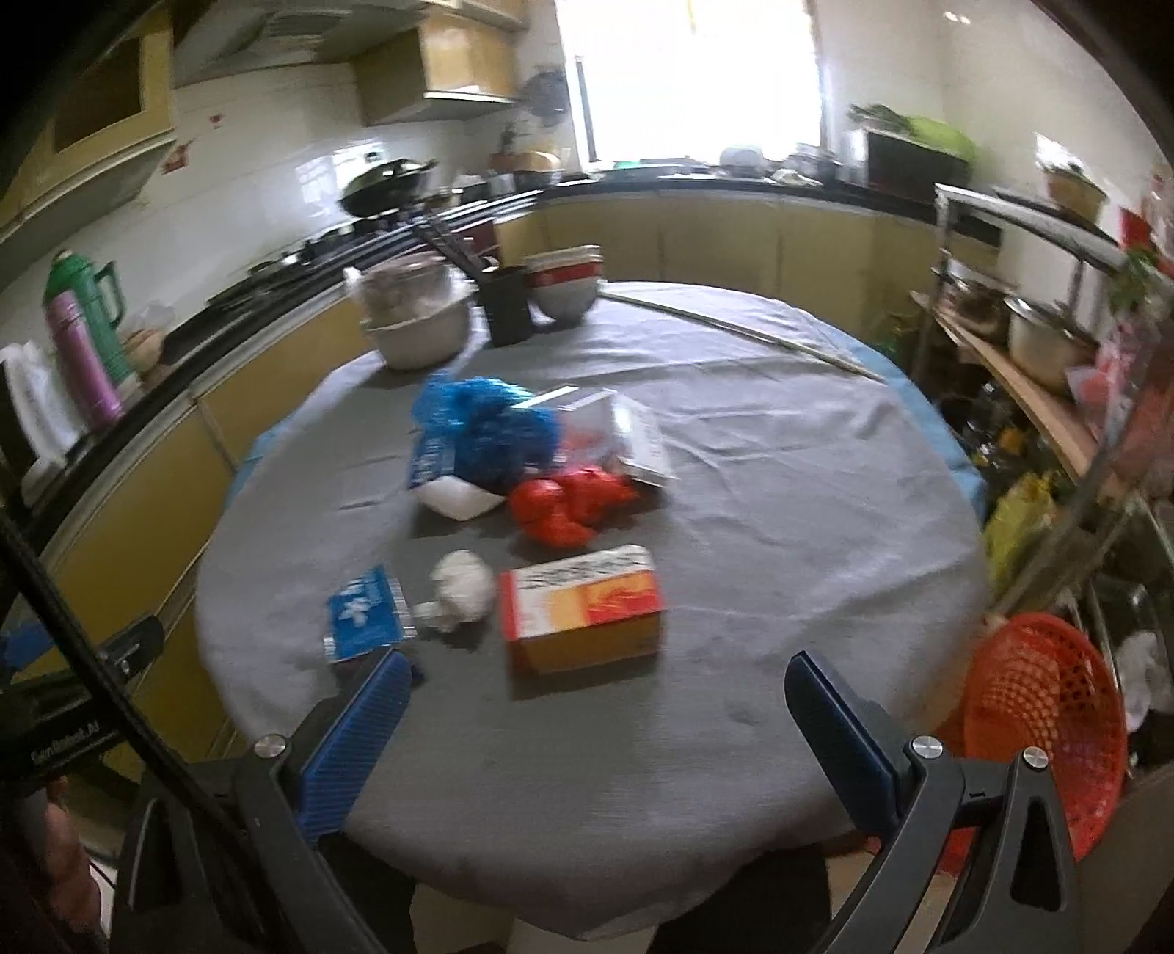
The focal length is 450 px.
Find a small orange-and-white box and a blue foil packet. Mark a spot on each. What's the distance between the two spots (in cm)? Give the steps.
Small orange-and-white box: at (593, 607), depth ≈ 22.7 cm
Blue foil packet: at (368, 610), depth ≈ 24.9 cm
Difference in the image plane ≈ 13.8 cm
Depth difference = 24.9 - 22.7 = 2.2 cm
Total distance = sqrt(difference in the image plane^2 + depth difference^2) = sqrt(13.8^2 + 2.2^2) = 14.0 cm
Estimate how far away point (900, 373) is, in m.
0.456
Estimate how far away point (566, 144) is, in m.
1.571
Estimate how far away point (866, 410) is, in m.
0.395
